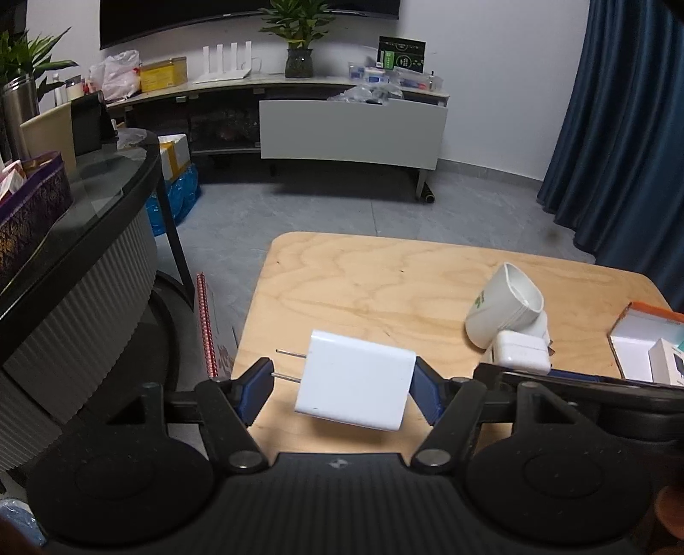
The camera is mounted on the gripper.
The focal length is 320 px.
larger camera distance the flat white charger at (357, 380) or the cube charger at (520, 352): the cube charger
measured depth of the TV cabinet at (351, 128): 91.4 cm
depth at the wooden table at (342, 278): 27.6 cm
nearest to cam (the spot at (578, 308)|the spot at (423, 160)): the spot at (578, 308)
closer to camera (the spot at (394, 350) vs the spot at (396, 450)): the spot at (394, 350)
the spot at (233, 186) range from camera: 120.2 cm
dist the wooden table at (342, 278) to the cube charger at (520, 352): 15.8 cm
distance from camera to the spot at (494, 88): 113.1 cm
